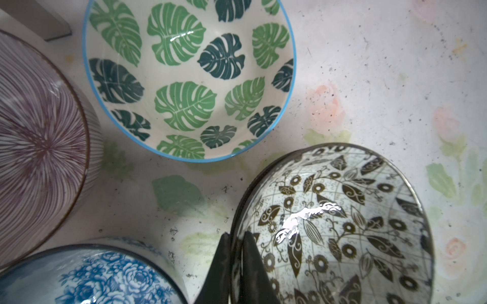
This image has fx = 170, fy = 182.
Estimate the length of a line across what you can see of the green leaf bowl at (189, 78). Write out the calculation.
True size ≈ 11.7 cm
Edge pixels: (89, 81), (294, 81)
Size in the image = 294 − 89 = 205 px
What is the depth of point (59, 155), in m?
0.124
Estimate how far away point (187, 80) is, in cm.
14.3
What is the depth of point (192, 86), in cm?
14.4
